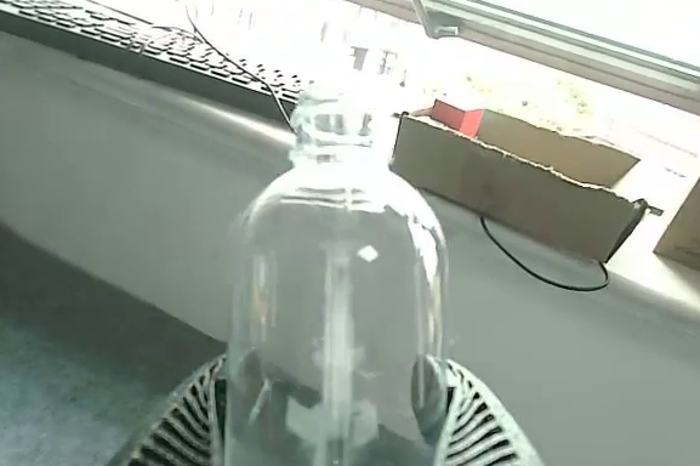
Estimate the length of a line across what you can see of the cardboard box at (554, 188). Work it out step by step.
Physical size ≈ 19.0 cm
Endpoints: (396, 140), (642, 215)
Size in the image = √((642 − 396)² + (215 − 140)²) = 257 px
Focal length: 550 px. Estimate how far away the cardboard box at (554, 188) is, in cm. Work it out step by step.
Distance = focal length × physical size ÷ size in the image = 550 × 19.0 ÷ 257 = 40.7 cm
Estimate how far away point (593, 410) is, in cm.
48.9
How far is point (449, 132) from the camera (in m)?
0.420
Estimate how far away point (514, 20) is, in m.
0.889
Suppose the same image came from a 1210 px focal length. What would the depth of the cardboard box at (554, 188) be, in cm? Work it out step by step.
Distance = focal length × physical size ÷ size in the image = 1210 × 19.0 ÷ 257 = 89.5 cm
